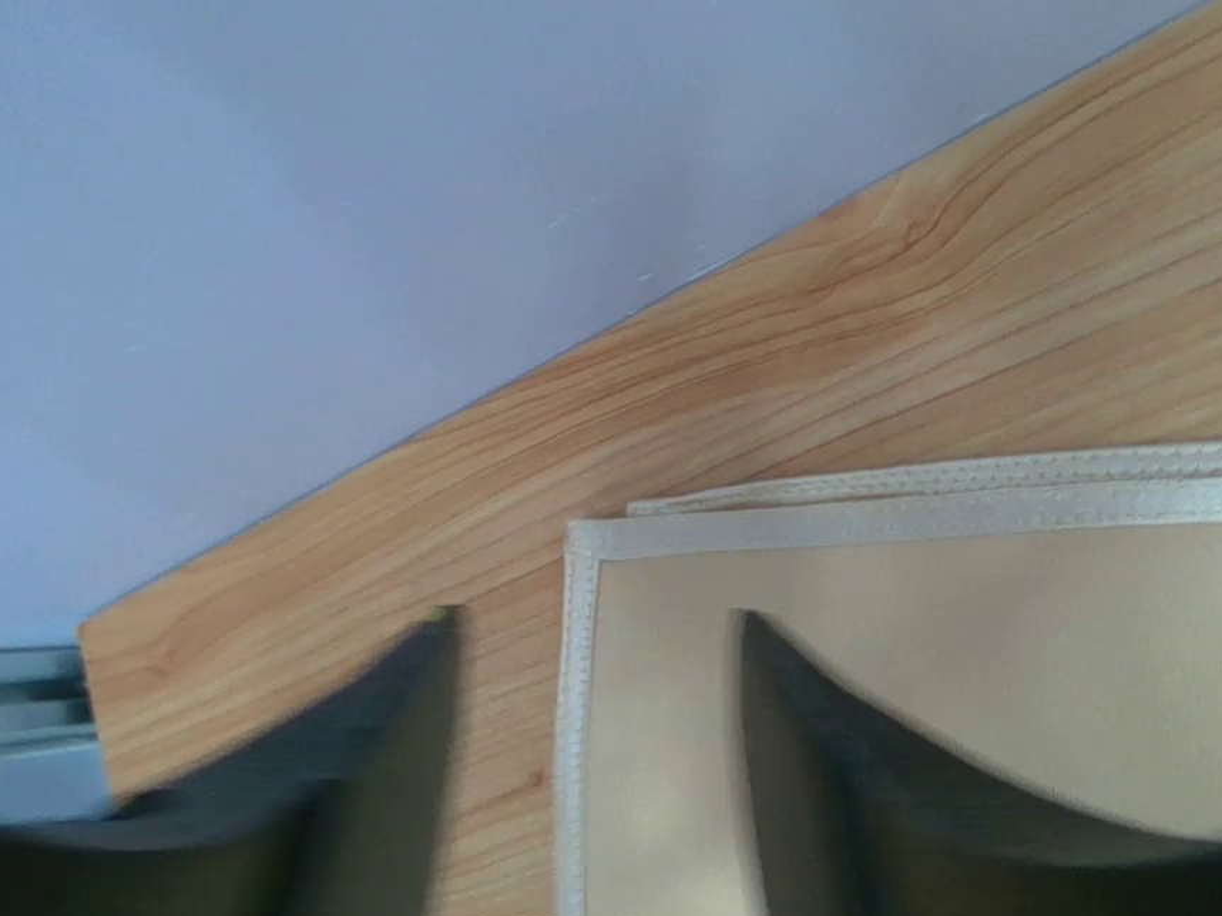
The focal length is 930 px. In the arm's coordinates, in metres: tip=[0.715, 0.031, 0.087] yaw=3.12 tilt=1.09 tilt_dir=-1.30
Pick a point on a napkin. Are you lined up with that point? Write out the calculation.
Napkin: at (1050, 641)
Spot straight below the gripper: (730, 643)
Error right in the image ≈ 0.063 m
Error up in the image ≈ 0.000 m
Image right, in the arm's axes = (cos(yaw), sin(yaw)) = (cos(3.12), sin(3.12)) = (-1.000, 0.022)
Image up, in the arm's axes = (-sin(yaw), cos(yaw)) = (-0.022, -1.000)
Move = error right × image right + error up × image up = 0.063 × (-1.000, 0.022) + 0.000 × (-0.022, -1.000) = (-0.063, 0.001) m
Goal = tip + move = (0.715, 0.031) + (-0.063, 0.001) = (0.652, 0.032) m
Length of the move = √((-0.063)² + 0.001²) = 0.063 m
Lined up (within 0.02 m)? 0.063 ≥ 0.02, so no
